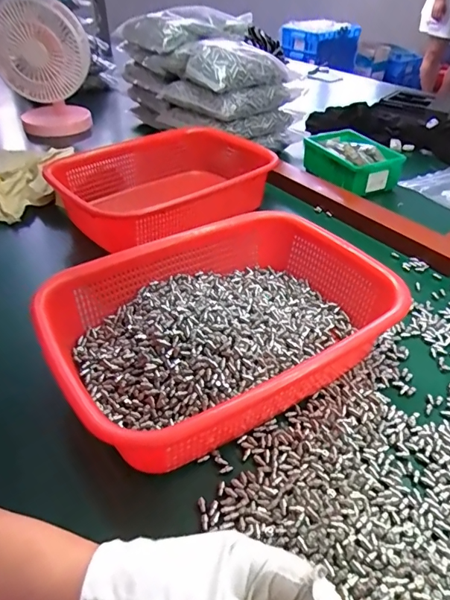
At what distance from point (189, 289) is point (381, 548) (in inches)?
10.15

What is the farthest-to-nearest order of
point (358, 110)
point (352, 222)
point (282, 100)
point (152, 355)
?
point (358, 110)
point (282, 100)
point (352, 222)
point (152, 355)

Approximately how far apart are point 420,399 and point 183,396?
0.20 metres

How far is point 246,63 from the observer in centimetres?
69.7

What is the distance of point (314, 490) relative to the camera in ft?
0.98

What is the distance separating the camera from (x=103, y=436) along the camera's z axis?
0.26 m

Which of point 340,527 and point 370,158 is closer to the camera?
point 340,527

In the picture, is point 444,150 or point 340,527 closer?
point 340,527

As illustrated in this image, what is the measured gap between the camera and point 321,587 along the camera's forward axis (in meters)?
0.18

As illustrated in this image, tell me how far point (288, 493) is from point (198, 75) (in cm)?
64.7

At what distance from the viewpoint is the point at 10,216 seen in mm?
598

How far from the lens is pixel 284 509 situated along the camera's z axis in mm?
288

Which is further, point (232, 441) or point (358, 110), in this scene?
point (358, 110)

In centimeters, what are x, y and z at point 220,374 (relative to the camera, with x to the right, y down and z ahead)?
(-0.4, 5.9, 34.3)

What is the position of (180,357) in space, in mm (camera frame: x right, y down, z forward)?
(-36, 47, 351)

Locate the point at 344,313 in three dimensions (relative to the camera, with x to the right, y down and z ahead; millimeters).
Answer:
(121, 13, 438)

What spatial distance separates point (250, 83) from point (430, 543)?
2.220 feet

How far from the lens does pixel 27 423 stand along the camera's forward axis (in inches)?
18.43

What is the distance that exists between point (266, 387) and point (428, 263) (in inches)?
13.62

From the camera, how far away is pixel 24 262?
0.65 meters

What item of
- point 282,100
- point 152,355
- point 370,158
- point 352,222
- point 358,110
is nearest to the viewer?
point 152,355

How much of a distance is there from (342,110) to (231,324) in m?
0.70

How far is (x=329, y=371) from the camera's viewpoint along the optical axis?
1.219 ft
